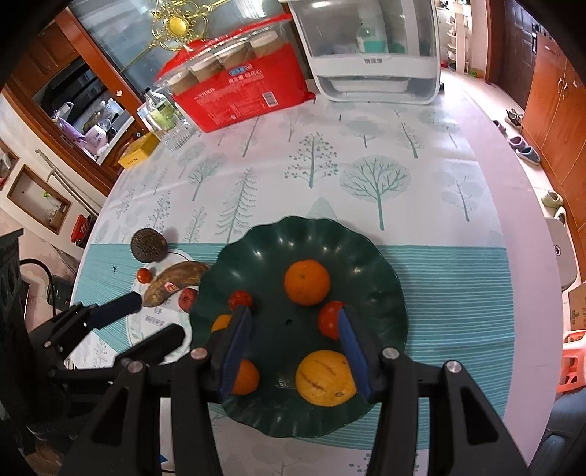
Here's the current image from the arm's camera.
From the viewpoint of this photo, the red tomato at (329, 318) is twenty centimetres away.
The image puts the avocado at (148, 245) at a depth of thirty-one centimetres.
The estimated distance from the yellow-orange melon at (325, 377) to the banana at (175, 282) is twenty-three centimetres.
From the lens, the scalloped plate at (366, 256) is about twenty-two centimetres away.
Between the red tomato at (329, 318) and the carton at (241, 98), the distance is forty-six centimetres.
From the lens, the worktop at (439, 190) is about twenty-four centimetres away.
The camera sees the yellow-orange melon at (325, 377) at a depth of fifteen centimetres.
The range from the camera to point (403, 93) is thirty-two centimetres.
